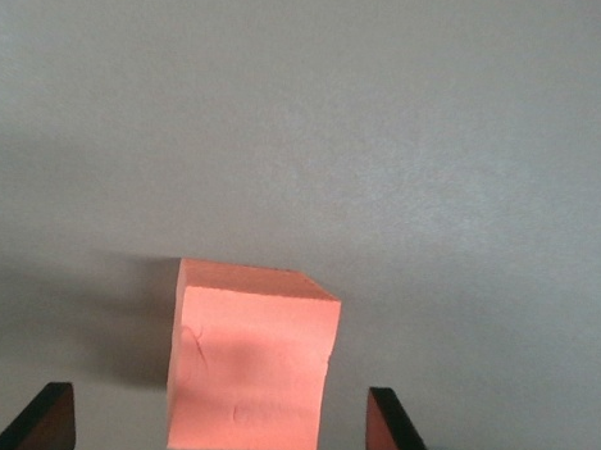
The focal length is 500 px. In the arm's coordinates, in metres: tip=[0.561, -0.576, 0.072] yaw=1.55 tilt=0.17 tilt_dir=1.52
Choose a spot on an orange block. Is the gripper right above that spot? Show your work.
Orange block: at (251, 358)
Spot straight below the gripper: (217, 396)
Offset right in the image ≈ 0.013 m
Offset up in the image ≈ 0.013 m
Image right, in the arm's axes = (cos(yaw), sin(yaw)) = (cos(1.55), sin(1.55)) = (0.021, 1.000)
Image up, in the arm's axes = (-sin(yaw), cos(yaw)) = (-1.000, 0.021)
Move = offset right × image right + offset up × image up = 0.013 × (0.021, 1.000) + 0.013 × (-1.000, 0.021) = (-0.013, 0.013) m
Target = tip + move = (0.561, -0.576) + (-0.013, 0.013) = (0.548, -0.563) m
Distance to move = √((-0.013)² + 0.013²) = 0.018 m
Lined up (within 0.02 m)? 0.018 < 0.02, so yes
